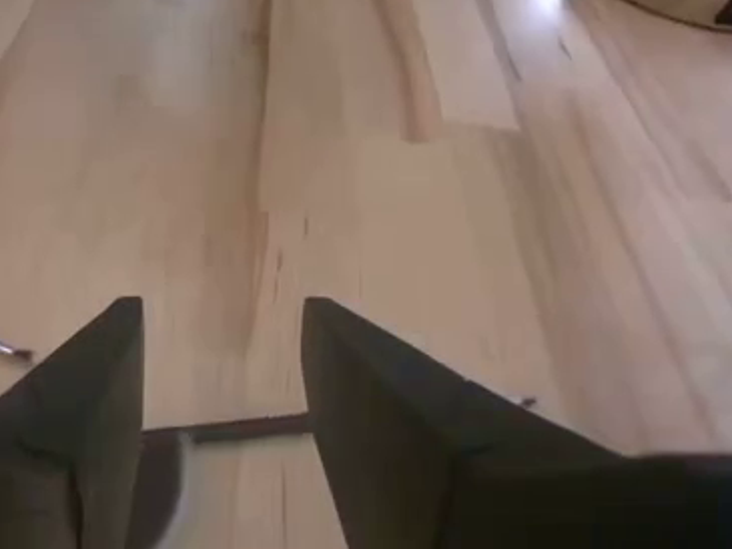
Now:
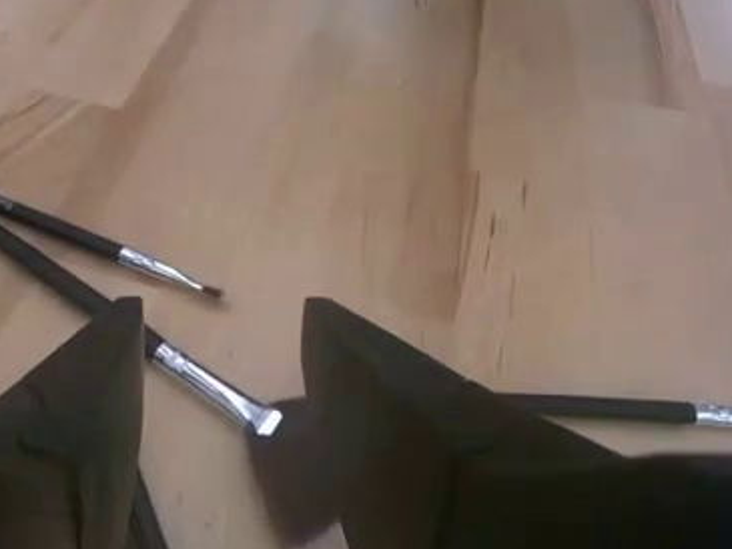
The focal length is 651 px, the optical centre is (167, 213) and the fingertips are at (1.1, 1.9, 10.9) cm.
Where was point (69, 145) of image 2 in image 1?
out of view
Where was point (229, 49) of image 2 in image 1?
[37, 111]
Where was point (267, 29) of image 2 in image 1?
[74, 89]
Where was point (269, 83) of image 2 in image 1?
[76, 142]
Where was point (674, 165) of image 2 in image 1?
[424, 192]
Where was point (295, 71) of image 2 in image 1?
[101, 129]
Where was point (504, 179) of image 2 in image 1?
[288, 215]
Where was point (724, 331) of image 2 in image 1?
[466, 336]
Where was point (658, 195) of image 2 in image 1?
[412, 220]
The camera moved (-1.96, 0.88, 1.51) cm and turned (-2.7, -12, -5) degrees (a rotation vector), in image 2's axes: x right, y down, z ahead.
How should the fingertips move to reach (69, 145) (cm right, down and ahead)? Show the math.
Same point in image 1: out of view, so can't triangulate
Depth ~ 25.6 cm
Right of the camera = (x - centre x) * depth / focal length = (69 - 167) * 25.6 / 651 = -3.9 cm
Down from the camera = (y - centre y) * depth / focal length = (145 - 213) * 25.6 / 651 = -2.7 cm
Offset = (right, down, depth) - fingertips = (-3.9, -2.7, 25.6) - (1.1, 1.9, 10.9) = (-5.0, -4.6, 14.7) cm
Between the fingers? no
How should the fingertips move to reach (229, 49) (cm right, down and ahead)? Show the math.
Same point in image 1: (37, 111)
Lens distortion: small
With the camera's turn undone = (37, 111) rotated by (2.7, 12, 5) degrees = (185, 76)
Parallax in x = 185 - 229 = -44 px
Pixels from centre = 185 - 167 = 18 px
Depth = (focal length * move right - pixels from centre * move ahead) / parallax = (651 * (-1.96) - 18 * 1.51) / (-44) = (-1275.96 - 27.18) / (-44) = -1303.14 / (-44) = 29.6 cm
Right of the camera = (x - centre x) * depth / focal length = (229 - 167) * 29.6 / 651 = 2.8 cm
Down from the camera = (y - centre y) * depth / focal length = (49 - 213) * 29.6 / 651 = -7.5 cm
Offset = (right, down, depth) - fingertips = (2.8, -7.5, 29.6) - (1.1, 1.9, 10.9) = (1.7, -9.4, 18.7) cm
Between the fingers? no
